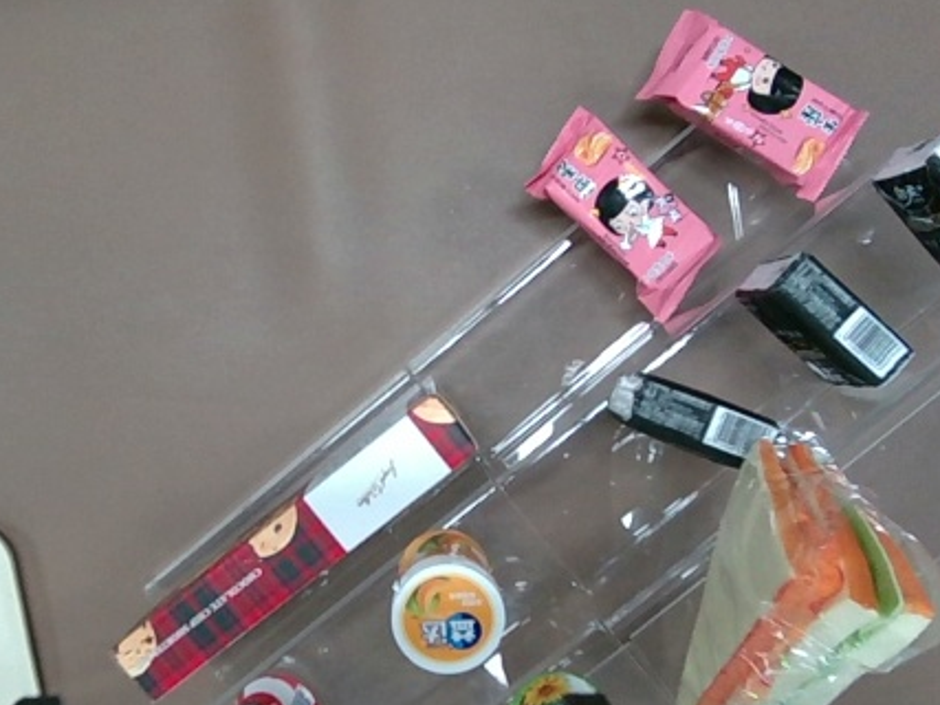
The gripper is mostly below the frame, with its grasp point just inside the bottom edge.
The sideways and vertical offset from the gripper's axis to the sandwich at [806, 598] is 17.4 cm right and 4.0 cm down.
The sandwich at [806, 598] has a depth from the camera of 32.3 cm.
